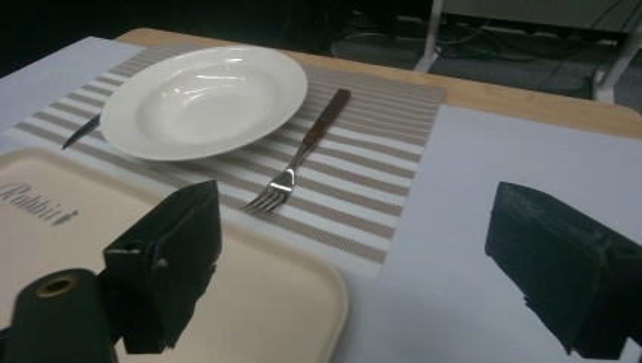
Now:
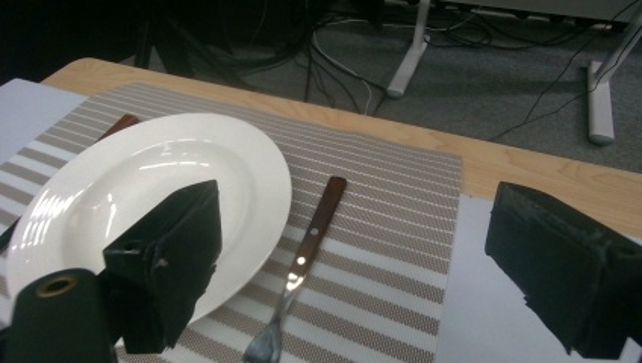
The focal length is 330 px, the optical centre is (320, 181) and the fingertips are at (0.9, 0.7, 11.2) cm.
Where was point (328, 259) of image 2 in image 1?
[332, 138]
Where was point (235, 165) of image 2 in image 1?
[266, 78]
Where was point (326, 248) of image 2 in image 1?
[330, 132]
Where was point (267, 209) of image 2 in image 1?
[286, 101]
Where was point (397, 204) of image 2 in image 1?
[388, 108]
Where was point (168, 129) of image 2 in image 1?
[217, 54]
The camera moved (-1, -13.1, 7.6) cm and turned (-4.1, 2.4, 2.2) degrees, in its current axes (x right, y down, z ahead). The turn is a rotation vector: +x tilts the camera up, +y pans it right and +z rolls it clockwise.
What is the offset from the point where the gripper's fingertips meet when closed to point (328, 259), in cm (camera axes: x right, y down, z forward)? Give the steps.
Match in image 1: (332, 138)
Lens distortion: small
With the camera's turn undone = (332, 138) rotated by (4.1, -2.4, -2.2) degrees = (316, 114)
Disparity in y = 114 - 259 = -145 px
Pixels from centre = 114 - 181 = -67 px
Depth = (focal length × move down - pixels from centre × move ahead) / disparity = (330 × (-13.1) - (-67) × 7.6) / (-145) = (-4323 - (-509.2)) / (-145) = -3813.8 / (-145) = 26.3 cm
Right of the camera = (x - centre x) × depth / focal length = (328 - 320) × 26.3 / 330 = 0.6 cm
Down from the camera = (y - centre y) × depth / focal length = (259 - 181) × 26.3 / 330 = 6.2 cm
From the fingertips = (right, down, depth) - fingertips = (0.6, 6.2, 26.3) - (0.9, 0.7, 11.2) = (-0.3, 5.5, 15.1) cm
Between the fingers? no
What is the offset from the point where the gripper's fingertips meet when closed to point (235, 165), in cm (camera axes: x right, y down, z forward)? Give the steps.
Match in image 1: (266, 78)
Lens distortion: small
With the camera's turn undone = (266, 78) rotated by (4.1, -2.4, -2.2) degrees = (246, 53)
Disparity in y = 53 - 165 = -112 px
Pixels from centre = 53 - 181 = -128 px
Depth = (focal length × move down - pixels from centre × move ahead) / disparity = (330 × (-13.1) - (-128) × 7.6) / (-112) = (-4323 - (-972.8)) / (-112) = -3350.2 / (-112) = 29.9 cm
Right of the camera = (x - centre x) × depth / focal length = (235 - 320) × 29.9 / 330 = -7.7 cm
Down from the camera = (y - centre y) × depth / focal length = (165 - 181) × 29.9 / 330 = -1.4 cm
From the fingertips = (right, down, depth) - fingertips = (-7.7, -1.4, 29.9) - (0.9, 0.7, 11.2) = (-8.6, -2.1, 18.7) cm
Between the fingers? no
